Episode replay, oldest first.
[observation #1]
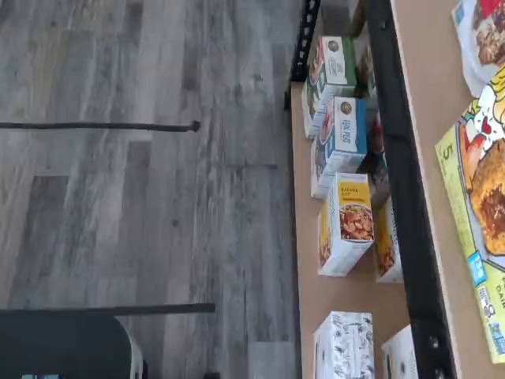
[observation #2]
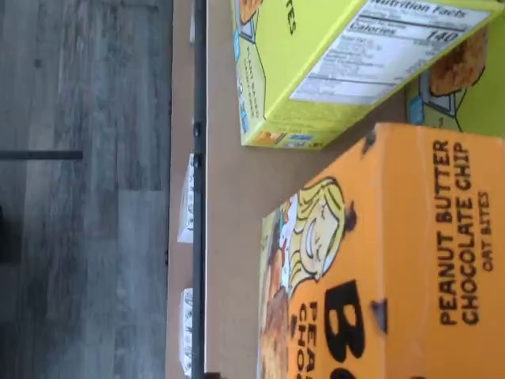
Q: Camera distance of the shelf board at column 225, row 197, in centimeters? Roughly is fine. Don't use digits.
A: twenty-six centimetres
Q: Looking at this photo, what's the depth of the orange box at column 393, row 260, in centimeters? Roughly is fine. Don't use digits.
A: twelve centimetres
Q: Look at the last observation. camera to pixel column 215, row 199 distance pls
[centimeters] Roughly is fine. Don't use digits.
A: twenty-six centimetres
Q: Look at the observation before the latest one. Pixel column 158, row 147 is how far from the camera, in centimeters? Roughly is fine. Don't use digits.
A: one hundred thirteen centimetres
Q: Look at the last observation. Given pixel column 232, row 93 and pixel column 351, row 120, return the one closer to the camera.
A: pixel column 351, row 120
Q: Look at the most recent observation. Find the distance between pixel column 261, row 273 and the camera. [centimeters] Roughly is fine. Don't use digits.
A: twenty-five centimetres
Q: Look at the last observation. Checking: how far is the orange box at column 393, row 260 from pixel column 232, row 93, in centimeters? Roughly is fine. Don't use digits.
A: eighteen centimetres
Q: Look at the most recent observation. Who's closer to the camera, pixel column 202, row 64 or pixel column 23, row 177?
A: pixel column 202, row 64
